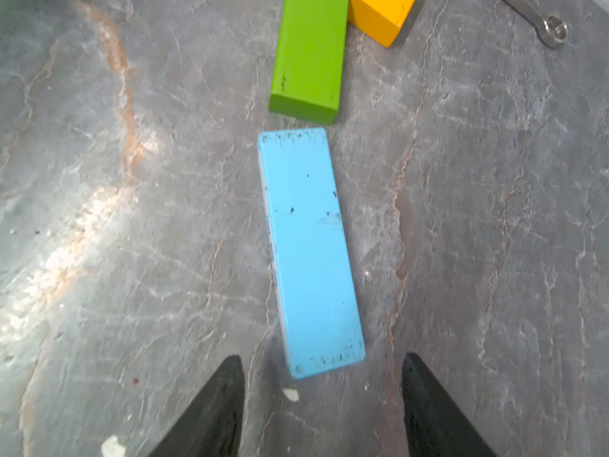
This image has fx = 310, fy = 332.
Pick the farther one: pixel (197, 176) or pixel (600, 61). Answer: pixel (600, 61)
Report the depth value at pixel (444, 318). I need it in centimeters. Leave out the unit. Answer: 14.1
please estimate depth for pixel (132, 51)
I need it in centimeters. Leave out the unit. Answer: 12.9
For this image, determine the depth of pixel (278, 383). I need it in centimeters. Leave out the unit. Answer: 12.4
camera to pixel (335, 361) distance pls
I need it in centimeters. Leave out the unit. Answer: 11.5
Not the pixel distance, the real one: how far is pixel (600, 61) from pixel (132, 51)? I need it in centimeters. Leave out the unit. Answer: 28.7
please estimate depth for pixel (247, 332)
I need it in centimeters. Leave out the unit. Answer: 12.4
